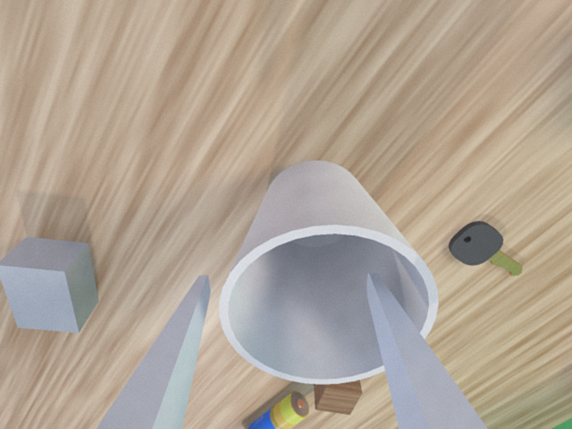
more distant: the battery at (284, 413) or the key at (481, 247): battery
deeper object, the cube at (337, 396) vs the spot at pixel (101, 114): cube at (337, 396)
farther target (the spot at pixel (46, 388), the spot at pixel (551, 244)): spot at pixel (46, 388)
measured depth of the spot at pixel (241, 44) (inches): 6
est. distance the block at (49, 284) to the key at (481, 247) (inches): 9
